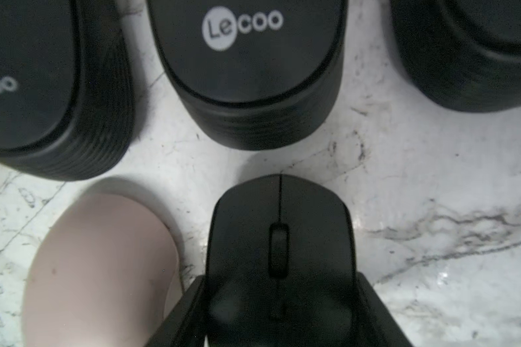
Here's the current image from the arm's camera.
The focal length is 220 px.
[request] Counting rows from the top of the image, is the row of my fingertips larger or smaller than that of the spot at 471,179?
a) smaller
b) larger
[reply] b) larger
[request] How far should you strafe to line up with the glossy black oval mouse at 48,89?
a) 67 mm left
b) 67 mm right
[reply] a) 67 mm left
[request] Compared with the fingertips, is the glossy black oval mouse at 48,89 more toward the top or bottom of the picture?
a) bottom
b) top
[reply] b) top
